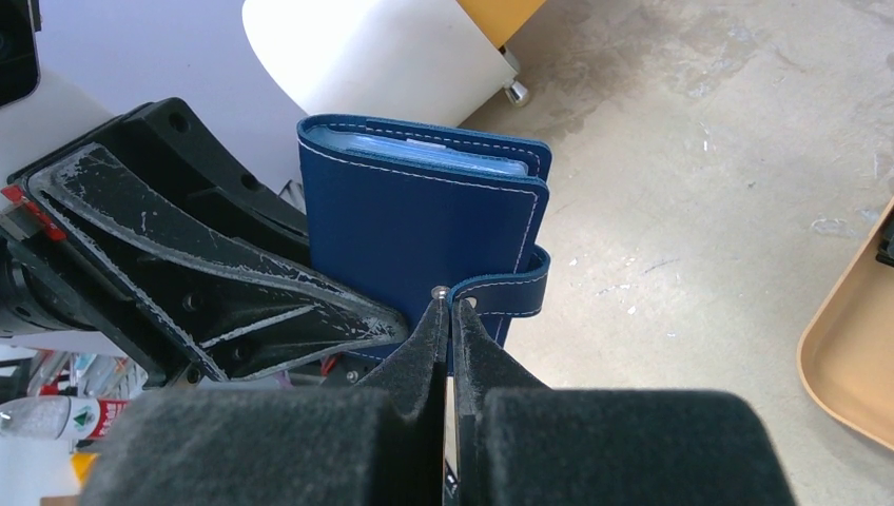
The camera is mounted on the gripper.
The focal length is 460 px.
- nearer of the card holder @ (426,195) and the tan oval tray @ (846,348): card holder
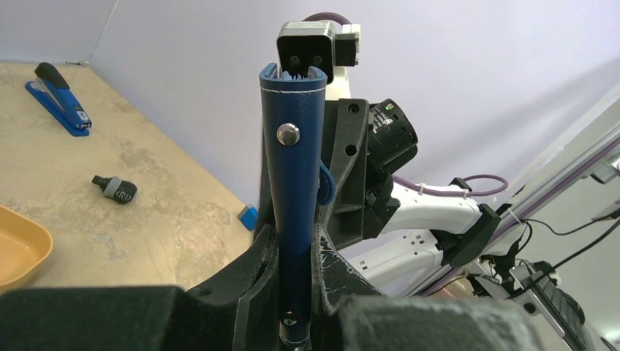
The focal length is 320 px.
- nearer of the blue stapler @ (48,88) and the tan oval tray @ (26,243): tan oval tray
